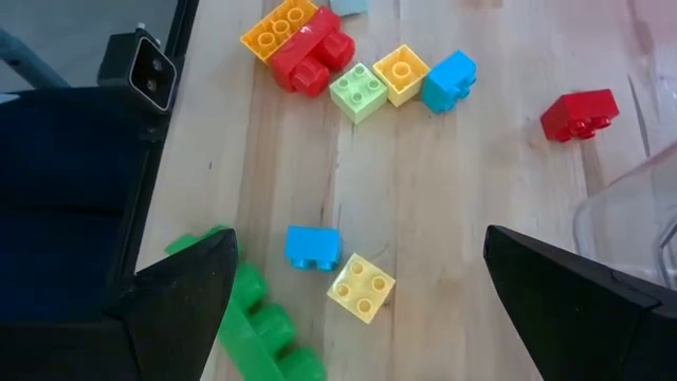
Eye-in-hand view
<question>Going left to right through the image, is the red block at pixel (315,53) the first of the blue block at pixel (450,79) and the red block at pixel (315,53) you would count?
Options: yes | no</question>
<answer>yes</answer>
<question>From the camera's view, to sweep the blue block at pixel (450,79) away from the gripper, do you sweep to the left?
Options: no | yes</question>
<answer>no</answer>
